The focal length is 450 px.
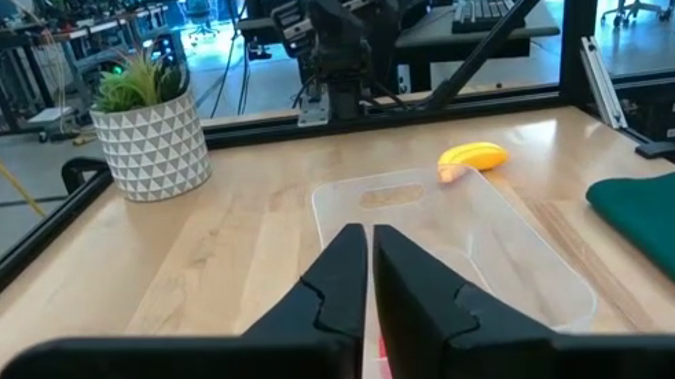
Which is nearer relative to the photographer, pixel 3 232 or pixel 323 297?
pixel 323 297

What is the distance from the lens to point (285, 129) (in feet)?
2.297

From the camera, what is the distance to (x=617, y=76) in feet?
2.364

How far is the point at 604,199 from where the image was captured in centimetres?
41.2

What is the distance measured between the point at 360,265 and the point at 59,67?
164.66 inches

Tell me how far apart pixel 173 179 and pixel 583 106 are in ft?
1.960

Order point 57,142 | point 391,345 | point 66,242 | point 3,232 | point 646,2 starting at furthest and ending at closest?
point 646,2 > point 57,142 > point 3,232 > point 66,242 > point 391,345

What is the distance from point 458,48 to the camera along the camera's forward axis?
0.955 metres

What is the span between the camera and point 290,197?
0.534 meters

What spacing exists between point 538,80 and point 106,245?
0.701m

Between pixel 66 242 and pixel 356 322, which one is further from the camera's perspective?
pixel 66 242

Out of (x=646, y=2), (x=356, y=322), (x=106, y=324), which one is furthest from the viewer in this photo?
(x=646, y=2)

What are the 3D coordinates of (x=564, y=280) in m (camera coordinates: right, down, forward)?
(0.145, 0.058, 0.287)

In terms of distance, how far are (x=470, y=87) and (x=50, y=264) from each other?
0.677 meters

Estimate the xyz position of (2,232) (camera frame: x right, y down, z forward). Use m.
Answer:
(-1.702, 0.220, 2.224)

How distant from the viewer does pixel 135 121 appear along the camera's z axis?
0.517 meters

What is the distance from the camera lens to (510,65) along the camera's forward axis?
2.955 ft

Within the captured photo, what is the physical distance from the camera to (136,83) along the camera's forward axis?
1.762 ft

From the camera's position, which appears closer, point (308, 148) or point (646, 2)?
point (308, 148)

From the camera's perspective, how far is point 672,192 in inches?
15.91

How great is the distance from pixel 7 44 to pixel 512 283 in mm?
4070

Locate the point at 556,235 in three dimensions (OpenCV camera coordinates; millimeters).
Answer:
(196, 41, 402)

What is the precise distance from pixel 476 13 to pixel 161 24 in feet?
13.084
